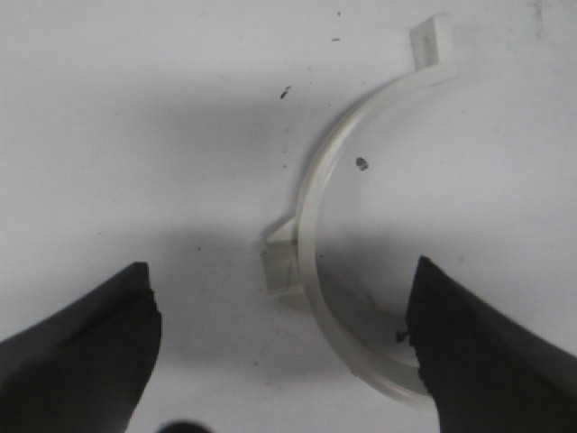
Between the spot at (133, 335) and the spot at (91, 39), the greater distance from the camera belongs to the spot at (91, 39).
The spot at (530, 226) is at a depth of seven inches.
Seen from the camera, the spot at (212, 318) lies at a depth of seven inches.
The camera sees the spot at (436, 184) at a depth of seven inches.
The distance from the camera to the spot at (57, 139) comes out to six inches.
